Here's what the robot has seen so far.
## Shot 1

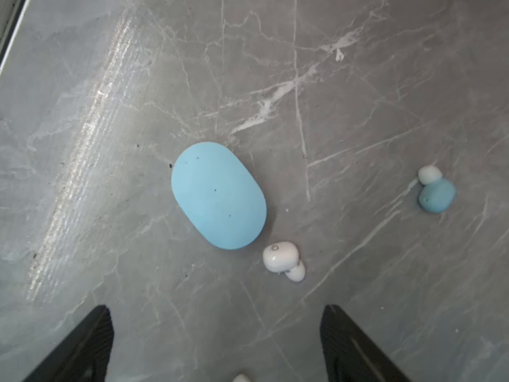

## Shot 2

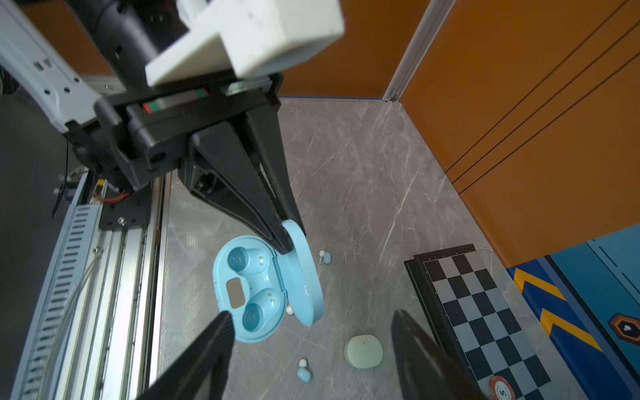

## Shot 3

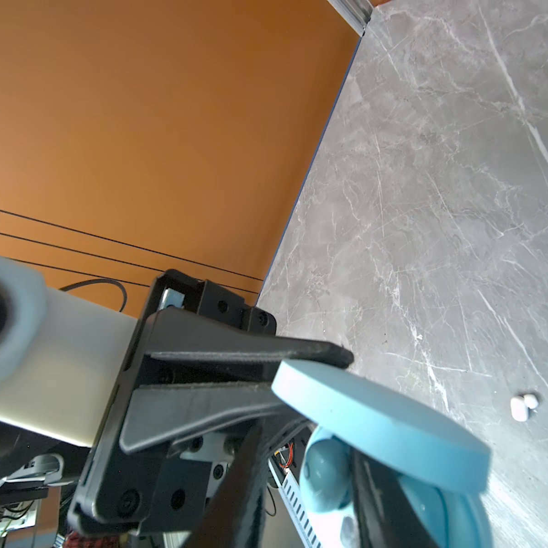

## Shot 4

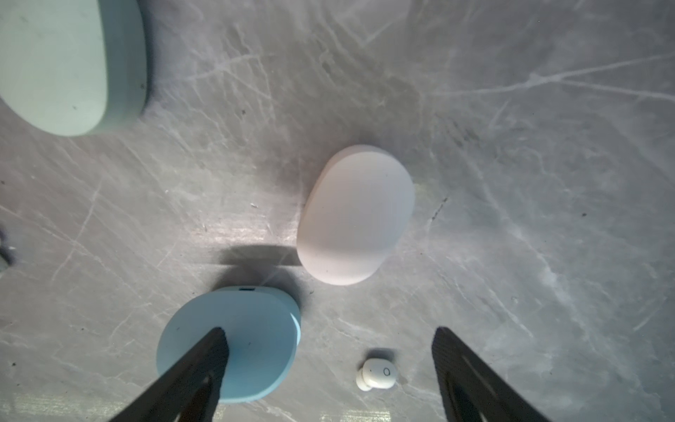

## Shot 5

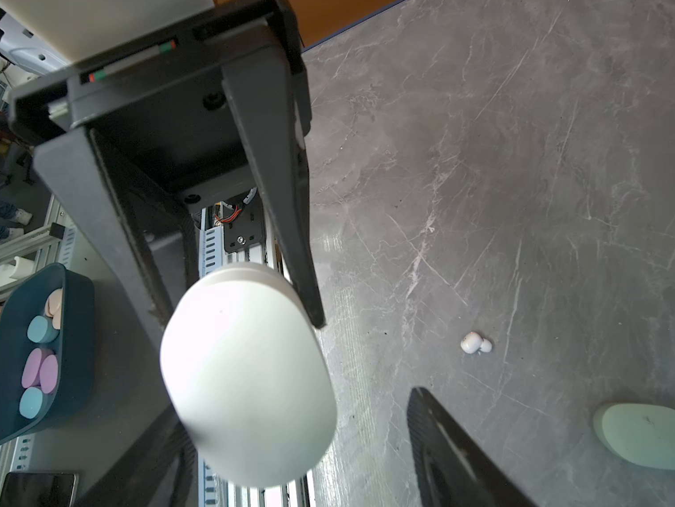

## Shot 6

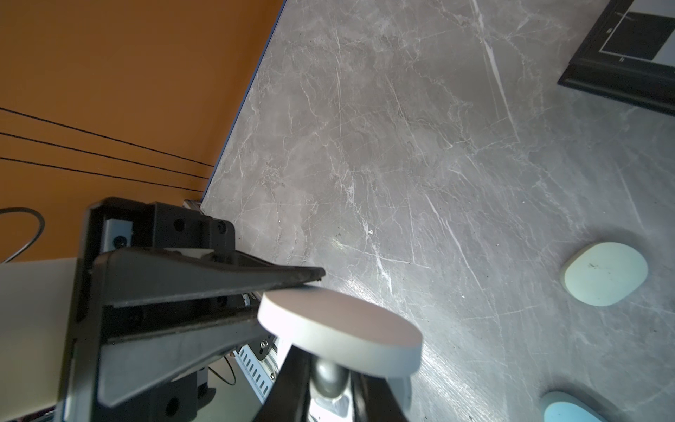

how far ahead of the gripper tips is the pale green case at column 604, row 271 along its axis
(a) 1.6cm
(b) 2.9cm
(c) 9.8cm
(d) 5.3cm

(c)

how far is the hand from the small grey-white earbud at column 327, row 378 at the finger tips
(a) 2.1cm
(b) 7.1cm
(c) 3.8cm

(a)

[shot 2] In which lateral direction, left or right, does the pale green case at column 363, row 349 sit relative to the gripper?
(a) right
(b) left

(a)

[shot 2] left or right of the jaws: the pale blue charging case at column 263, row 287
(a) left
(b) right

(a)

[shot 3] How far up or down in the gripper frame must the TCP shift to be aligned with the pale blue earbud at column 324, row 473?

down by 0.4cm

